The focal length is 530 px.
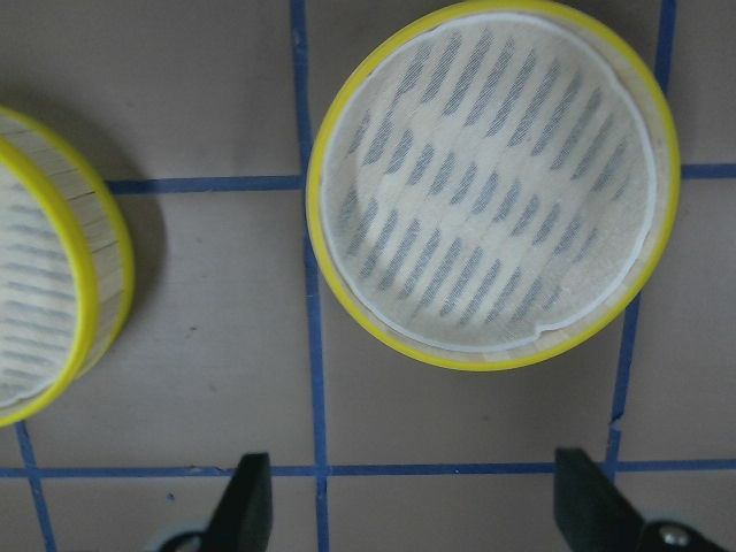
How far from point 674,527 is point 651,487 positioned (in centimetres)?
40.1

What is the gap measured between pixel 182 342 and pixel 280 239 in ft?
0.37

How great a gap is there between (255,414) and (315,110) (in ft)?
0.79

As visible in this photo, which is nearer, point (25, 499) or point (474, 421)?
point (474, 421)

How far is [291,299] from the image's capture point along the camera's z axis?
403mm

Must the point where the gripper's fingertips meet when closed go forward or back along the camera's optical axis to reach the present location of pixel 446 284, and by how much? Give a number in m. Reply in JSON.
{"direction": "forward", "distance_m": 0.212}

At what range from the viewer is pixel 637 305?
399mm

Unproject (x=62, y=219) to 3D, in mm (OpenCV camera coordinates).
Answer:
(-185, -34, 321)

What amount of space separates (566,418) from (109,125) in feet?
1.33

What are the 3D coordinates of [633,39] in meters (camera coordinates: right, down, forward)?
(0.171, -0.154, 0.347)

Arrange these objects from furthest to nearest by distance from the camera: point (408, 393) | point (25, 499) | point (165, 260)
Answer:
1. point (25, 499)
2. point (408, 393)
3. point (165, 260)

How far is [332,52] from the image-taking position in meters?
0.35

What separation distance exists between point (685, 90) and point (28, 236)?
0.45 m

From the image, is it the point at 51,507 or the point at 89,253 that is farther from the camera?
the point at 51,507

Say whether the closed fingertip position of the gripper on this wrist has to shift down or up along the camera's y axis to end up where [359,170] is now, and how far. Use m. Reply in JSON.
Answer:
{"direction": "up", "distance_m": 0.127}

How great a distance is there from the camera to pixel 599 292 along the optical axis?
1.169 ft

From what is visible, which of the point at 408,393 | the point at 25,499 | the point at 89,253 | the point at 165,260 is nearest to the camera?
the point at 89,253

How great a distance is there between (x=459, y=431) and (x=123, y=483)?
286mm

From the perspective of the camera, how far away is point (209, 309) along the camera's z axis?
1.331 feet

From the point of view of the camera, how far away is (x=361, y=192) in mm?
355

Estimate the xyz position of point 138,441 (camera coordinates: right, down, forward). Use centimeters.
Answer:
(-19.1, 13.6, 44.0)

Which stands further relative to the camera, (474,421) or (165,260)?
(474,421)

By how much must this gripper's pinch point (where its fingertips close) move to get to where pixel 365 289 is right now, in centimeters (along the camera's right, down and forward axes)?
(-1.5, -4.9, 20.8)

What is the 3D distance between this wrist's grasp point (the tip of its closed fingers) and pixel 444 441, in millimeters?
290

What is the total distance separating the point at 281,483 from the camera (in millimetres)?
450

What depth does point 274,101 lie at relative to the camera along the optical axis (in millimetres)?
362

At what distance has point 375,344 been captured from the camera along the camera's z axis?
16.27 inches
